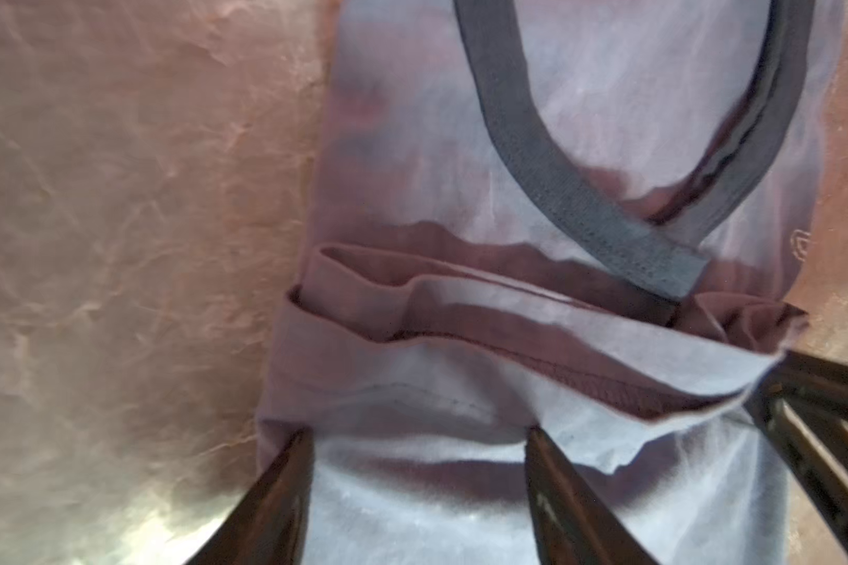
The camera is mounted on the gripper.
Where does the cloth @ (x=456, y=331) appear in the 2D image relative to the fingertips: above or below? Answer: above
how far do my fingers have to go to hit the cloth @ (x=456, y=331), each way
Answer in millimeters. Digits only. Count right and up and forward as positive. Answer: [12, 21, 21]
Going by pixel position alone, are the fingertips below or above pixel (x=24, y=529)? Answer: above
